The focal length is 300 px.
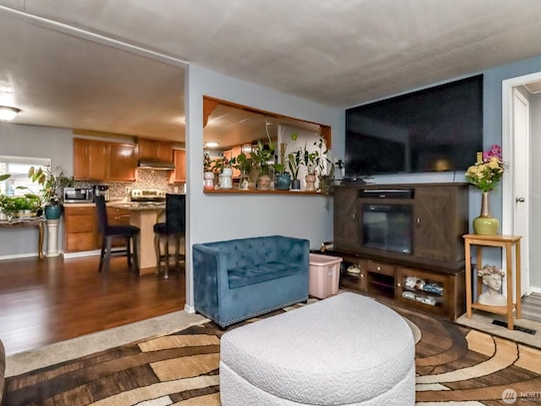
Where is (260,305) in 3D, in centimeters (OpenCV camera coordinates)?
(-10, 93, 276)

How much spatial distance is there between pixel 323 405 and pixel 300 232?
2.75 meters

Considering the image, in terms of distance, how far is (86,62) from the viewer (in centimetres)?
282

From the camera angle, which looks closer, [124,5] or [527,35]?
[124,5]

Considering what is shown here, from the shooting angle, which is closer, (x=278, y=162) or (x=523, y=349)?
(x=523, y=349)

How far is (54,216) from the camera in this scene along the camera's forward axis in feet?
17.5

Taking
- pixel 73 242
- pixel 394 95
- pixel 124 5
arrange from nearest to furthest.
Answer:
1. pixel 124 5
2. pixel 394 95
3. pixel 73 242

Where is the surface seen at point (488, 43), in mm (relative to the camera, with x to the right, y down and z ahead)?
(1832, -1344, 2629)

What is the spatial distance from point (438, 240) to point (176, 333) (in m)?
2.63

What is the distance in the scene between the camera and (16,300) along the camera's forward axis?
311cm

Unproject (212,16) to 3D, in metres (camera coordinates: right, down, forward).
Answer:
(-0.41, -1.32, 2.12)

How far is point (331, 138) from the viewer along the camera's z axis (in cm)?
439

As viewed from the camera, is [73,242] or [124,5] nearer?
[124,5]

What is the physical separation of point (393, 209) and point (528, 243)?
1.65m

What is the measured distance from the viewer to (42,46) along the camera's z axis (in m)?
2.49

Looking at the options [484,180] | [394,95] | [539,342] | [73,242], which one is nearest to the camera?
[539,342]

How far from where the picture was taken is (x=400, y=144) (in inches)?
149

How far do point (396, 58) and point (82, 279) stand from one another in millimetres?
4534

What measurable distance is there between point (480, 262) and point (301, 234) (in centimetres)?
192

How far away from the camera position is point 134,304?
3.09 meters

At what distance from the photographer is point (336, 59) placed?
287 centimetres

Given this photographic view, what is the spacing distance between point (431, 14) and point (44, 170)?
6390 mm

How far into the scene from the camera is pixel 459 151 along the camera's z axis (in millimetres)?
3333
